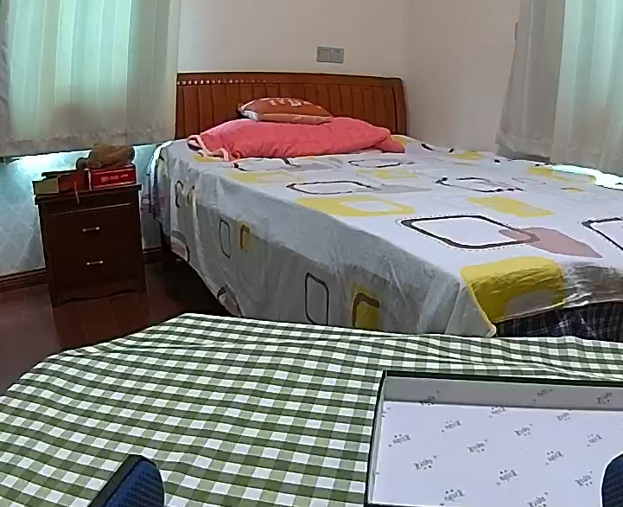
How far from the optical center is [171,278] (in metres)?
2.455

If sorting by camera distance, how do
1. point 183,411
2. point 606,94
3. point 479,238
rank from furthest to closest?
1. point 606,94
2. point 479,238
3. point 183,411

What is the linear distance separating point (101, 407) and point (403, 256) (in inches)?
20.59

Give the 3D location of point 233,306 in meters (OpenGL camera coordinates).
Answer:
(-0.236, -0.156, -1.596)

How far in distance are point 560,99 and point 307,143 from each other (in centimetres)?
110.6

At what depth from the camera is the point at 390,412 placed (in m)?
0.531

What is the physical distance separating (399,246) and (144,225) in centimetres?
192.6

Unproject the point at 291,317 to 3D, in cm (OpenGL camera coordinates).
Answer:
(-4.7, -14.8, -123.2)

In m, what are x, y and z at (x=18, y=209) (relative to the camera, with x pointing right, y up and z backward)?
(-1.417, 0.240, -2.290)

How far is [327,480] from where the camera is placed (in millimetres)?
431

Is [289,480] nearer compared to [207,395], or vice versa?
[289,480]

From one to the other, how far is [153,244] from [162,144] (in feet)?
1.614

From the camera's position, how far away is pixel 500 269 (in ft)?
2.573

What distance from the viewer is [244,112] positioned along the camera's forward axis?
100.71 inches

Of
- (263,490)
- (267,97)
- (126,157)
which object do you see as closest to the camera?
(263,490)

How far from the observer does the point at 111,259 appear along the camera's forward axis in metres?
2.217

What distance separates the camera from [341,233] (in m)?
1.028

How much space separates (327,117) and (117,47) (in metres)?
1.072

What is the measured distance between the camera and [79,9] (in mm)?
2149

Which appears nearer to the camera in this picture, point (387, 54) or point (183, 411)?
point (183, 411)

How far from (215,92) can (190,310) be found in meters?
1.139

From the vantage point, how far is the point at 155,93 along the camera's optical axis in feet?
7.808

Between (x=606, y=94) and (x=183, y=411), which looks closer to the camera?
(x=183, y=411)
